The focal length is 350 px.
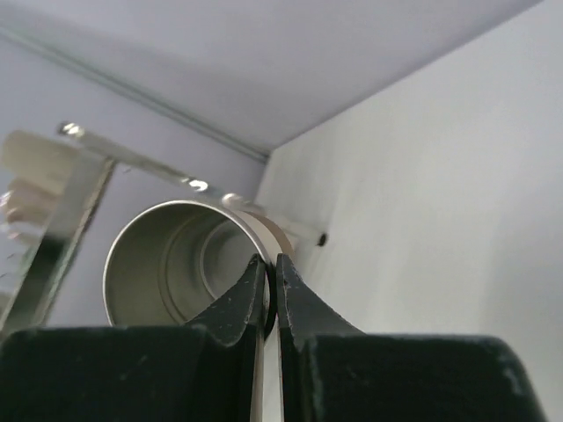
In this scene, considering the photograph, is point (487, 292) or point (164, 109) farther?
point (164, 109)

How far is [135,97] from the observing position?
2.754ft

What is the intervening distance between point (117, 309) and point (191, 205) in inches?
2.29

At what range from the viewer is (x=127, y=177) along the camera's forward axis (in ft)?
2.732

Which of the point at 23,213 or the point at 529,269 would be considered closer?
the point at 529,269

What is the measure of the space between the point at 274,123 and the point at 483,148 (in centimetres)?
52.5

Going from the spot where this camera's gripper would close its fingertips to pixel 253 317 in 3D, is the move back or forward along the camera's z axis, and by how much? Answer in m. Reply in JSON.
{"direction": "back", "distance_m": 0.067}

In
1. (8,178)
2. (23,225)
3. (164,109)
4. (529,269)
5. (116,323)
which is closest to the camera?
(116,323)

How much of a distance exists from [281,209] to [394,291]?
0.399 m

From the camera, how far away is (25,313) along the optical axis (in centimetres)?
44.0

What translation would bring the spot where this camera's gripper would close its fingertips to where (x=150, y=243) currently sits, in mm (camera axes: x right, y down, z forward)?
(-58, -6, 14)

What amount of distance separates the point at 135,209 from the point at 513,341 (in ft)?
2.593

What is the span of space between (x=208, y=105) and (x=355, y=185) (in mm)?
456

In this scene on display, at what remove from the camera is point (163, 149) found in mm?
874

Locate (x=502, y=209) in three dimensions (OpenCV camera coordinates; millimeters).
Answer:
(204, -4, 315)

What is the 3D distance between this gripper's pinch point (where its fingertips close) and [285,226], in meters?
0.376

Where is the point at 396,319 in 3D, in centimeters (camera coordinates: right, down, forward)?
(12.5, 11.5, 37.2)

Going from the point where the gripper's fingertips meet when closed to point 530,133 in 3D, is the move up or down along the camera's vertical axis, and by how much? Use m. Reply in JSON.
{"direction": "up", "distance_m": 0.096}

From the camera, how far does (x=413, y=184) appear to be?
43.1 cm

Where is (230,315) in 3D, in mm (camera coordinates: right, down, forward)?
(-12, 24, 83)

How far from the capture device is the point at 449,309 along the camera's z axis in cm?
32.2

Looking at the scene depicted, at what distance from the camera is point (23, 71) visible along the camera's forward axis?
0.749 metres

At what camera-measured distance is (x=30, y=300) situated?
43.8 cm

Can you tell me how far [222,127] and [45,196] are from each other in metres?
0.484

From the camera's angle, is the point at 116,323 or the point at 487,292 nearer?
the point at 116,323

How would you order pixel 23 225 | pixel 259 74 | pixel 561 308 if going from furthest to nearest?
pixel 259 74, pixel 23 225, pixel 561 308

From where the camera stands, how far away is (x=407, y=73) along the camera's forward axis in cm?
53.3
